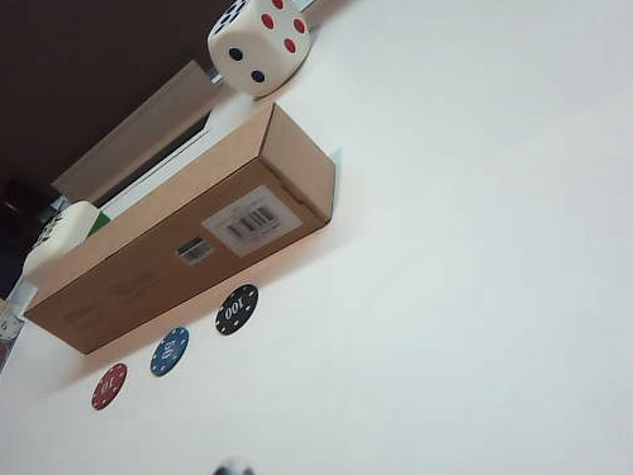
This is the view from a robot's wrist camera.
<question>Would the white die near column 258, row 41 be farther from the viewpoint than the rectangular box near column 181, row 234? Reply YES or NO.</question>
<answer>YES</answer>
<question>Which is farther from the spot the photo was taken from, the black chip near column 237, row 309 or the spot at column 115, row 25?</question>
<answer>the spot at column 115, row 25</answer>
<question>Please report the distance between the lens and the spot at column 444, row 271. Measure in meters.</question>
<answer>0.274 meters</answer>
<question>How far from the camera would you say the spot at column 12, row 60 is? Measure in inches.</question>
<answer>31.9 inches</answer>
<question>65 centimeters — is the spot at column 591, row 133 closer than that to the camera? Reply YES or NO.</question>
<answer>YES</answer>
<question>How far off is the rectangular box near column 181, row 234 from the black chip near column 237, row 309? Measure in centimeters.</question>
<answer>6.7 centimeters</answer>
